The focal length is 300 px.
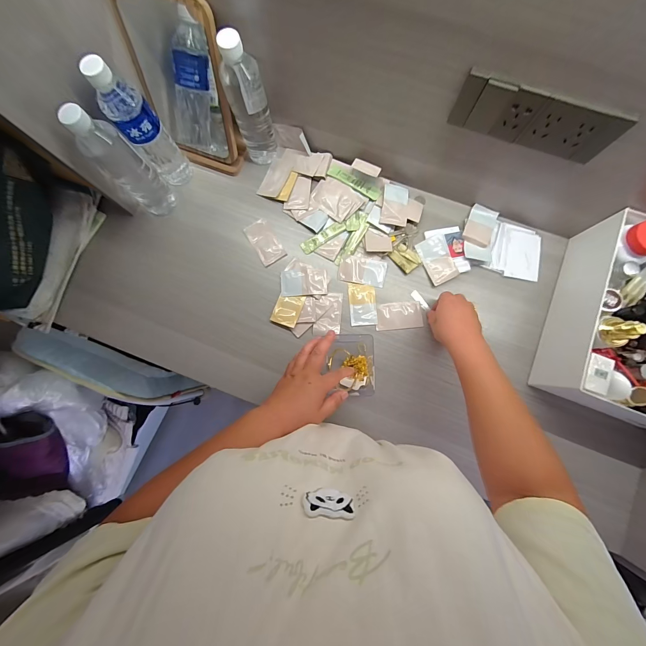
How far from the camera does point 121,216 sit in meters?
0.600

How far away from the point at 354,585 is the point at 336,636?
0.027m

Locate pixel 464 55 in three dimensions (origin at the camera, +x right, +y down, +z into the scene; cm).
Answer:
(16.7, -31.5, 35.0)

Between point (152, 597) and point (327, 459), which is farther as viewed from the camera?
point (327, 459)

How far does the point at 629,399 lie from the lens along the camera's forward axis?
1.432 feet

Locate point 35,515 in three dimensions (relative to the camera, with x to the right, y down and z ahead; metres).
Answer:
(-0.563, 0.376, 0.580)

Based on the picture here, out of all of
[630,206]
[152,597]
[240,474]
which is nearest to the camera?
[152,597]

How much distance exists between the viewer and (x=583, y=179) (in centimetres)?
47.3

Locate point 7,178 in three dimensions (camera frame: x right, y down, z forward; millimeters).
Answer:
(-519, -238, 488)

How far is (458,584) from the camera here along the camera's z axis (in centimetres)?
17.9

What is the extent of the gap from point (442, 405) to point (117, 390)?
73.0cm

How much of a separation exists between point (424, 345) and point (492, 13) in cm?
43.3

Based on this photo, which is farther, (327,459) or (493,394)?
(493,394)

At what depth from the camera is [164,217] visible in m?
0.600

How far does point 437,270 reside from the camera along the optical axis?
21.74 inches

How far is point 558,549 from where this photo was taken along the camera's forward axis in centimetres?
25.4

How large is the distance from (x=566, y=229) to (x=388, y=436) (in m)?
0.502

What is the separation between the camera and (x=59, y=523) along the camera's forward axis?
0.614m

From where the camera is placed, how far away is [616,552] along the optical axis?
1.616 ft

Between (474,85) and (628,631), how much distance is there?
0.524m

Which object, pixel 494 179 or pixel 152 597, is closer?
pixel 152 597

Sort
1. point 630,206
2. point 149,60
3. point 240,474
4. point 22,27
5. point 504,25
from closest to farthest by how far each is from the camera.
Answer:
point 240,474, point 504,25, point 22,27, point 630,206, point 149,60

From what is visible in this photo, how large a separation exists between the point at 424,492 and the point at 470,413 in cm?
20.2
